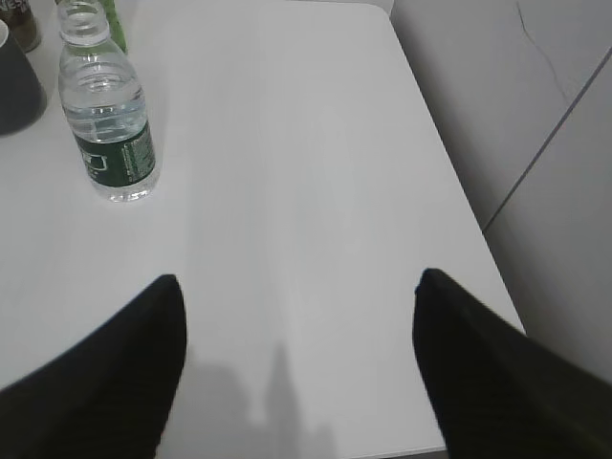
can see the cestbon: yes
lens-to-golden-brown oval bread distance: not in frame
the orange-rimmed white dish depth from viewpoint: not found
